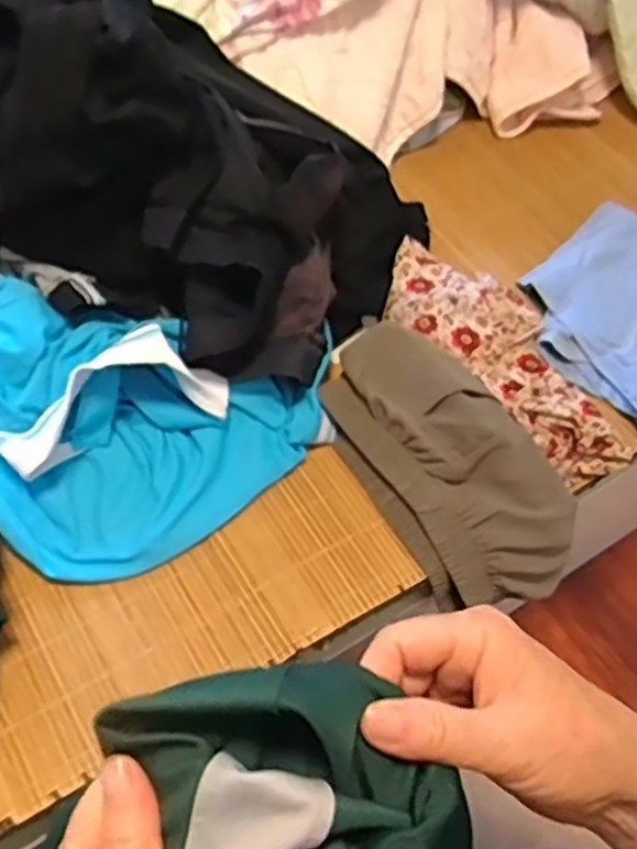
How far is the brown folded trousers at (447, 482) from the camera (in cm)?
81.2
